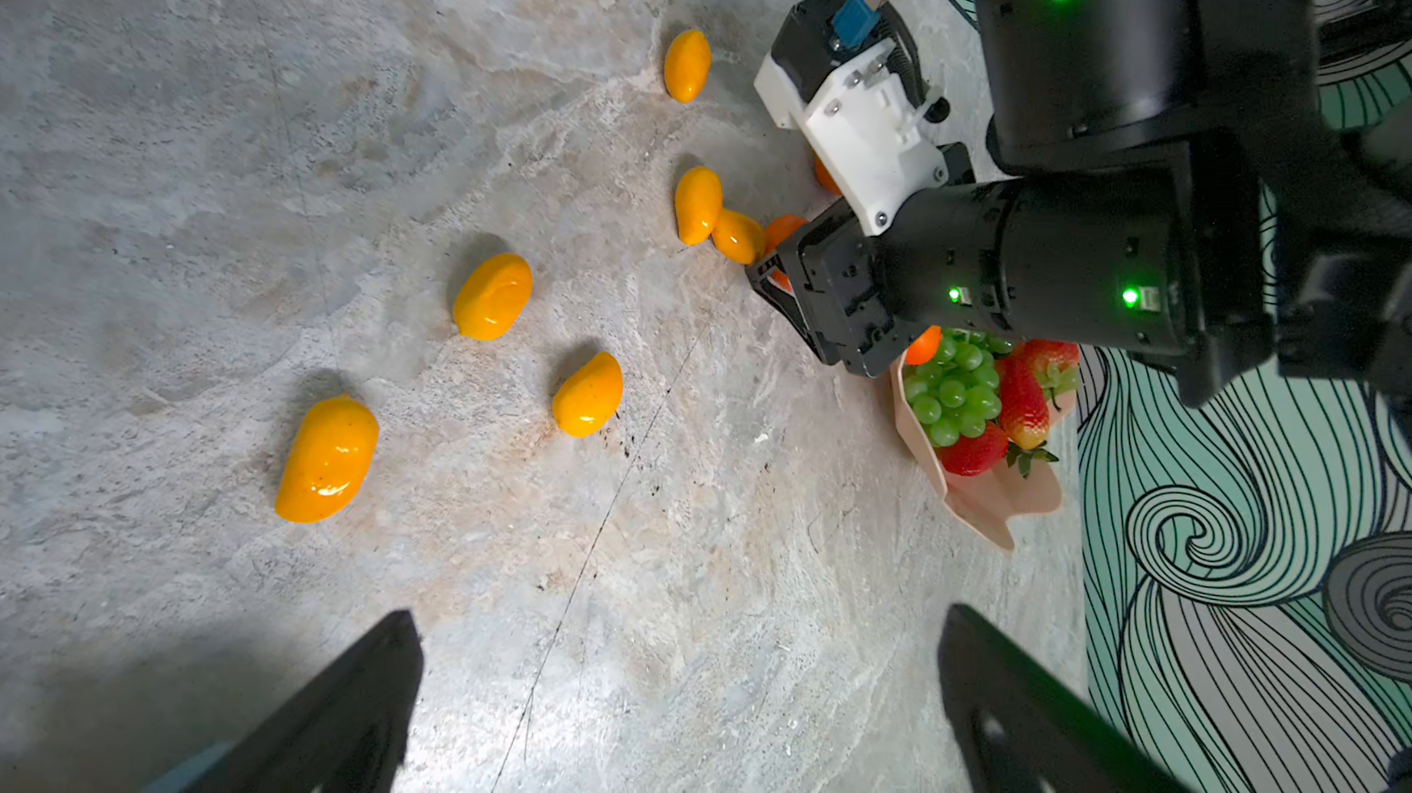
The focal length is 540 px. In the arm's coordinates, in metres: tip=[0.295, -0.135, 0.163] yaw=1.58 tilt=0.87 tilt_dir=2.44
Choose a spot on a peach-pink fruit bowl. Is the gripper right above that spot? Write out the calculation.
Peach-pink fruit bowl: pixel (1001, 507)
Spot straight below the gripper: (442, 505)
Error right in the image: about 0.379 m
Error up in the image: about -0.032 m
Image right, in the arm's axes = (cos(yaw), sin(yaw)) = (cos(1.58), sin(1.58)) = (-0.009, 1.000)
Image up, in the arm's axes = (-sin(yaw), cos(yaw)) = (-1.000, -0.009)
Move = error right * image right + error up * image up = 0.379 * (-0.009, 1.000) + (-0.032) * (-1.000, -0.009) = (0.029, 0.379) m
Target = tip + move = (0.295, -0.135) + (0.029, 0.379) = (0.324, 0.244) m
Length of the move = sqrt(0.029^2 + 0.379^2) = 0.380 m
Lined up (within 0.02 m)? 0.380 >= 0.02, so no
